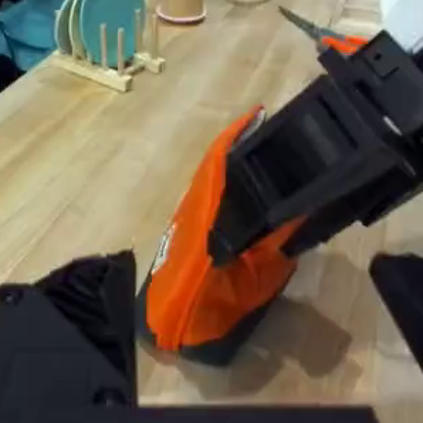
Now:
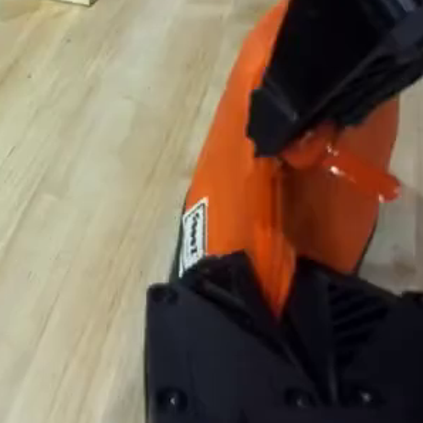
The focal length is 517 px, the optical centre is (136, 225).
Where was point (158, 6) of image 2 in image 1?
[175, 102]
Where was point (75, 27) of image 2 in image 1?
[111, 105]
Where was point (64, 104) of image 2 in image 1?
[95, 156]
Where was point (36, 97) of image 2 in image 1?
[74, 147]
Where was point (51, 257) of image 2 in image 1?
[69, 253]
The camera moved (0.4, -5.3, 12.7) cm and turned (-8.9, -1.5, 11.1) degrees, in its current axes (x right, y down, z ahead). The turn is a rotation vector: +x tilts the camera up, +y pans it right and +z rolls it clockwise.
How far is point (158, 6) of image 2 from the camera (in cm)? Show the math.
Same point in image 1: (175, 102)
Lens distortion: small
With the camera's turn undone = (175, 102) rotated by (8.9, 1.5, -11.1) degrees = (157, 6)
Disparity in x = 157 - 158 = -1 px, too small to triangulate
Depth by eye ≈ 46.4 cm
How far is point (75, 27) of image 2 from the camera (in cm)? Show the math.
Same point in image 1: (111, 105)
Lens distortion: small
With the camera's turn undone = (111, 105) rotated by (8.9, 1.5, -11.1) degrees = (92, 23)
Disparity in x = 92 - 75 = 17 px
Pixels from centre = 92 - 136 = -44 px
Depth = (focal length * move right - pixels from centre * move ahead) / disparity = (517 * 0.4 - (-44) * 12.7) / 17 = (206.8 - (-558.8)) / 17 = 765.6 / 17 = 45.0 cm
